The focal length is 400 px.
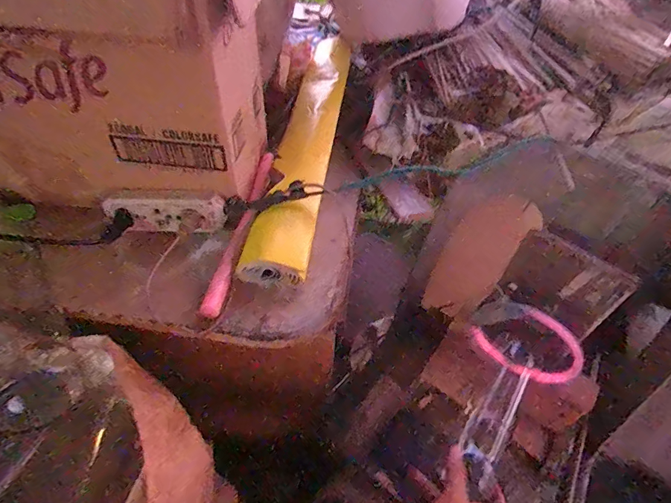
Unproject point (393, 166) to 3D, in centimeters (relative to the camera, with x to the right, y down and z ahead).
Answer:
(8.9, -13.0, 60.6)

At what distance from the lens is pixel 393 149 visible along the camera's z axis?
0.614 meters

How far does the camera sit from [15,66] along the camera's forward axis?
37.2 centimetres

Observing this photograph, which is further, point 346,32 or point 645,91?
point 346,32

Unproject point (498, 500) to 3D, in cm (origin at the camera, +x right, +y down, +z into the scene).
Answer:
(19.2, 29.5, 47.0)

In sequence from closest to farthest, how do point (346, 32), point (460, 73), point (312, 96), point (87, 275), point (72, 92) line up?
point (72, 92) < point (87, 275) < point (460, 73) < point (312, 96) < point (346, 32)

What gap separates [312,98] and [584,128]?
0.447 m

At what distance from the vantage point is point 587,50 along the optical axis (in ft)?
2.140

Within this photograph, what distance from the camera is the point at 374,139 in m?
0.620

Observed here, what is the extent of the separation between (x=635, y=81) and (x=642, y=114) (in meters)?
0.056

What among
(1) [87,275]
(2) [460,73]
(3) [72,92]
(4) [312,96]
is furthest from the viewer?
(4) [312,96]

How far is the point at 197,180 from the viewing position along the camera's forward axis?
0.463 m

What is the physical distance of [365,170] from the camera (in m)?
0.590

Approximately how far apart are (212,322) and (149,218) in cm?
16.3

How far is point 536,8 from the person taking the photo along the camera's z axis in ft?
2.275

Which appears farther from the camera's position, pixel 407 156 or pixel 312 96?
pixel 312 96

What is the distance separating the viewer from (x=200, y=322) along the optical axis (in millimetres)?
399

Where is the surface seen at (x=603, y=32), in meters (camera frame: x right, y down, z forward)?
(0.424, -0.346, 0.628)

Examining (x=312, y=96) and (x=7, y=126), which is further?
(x=312, y=96)

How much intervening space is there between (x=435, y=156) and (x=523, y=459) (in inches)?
18.56

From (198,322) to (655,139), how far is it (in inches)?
28.25

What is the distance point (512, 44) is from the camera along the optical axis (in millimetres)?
677

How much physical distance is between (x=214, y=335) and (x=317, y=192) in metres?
0.202
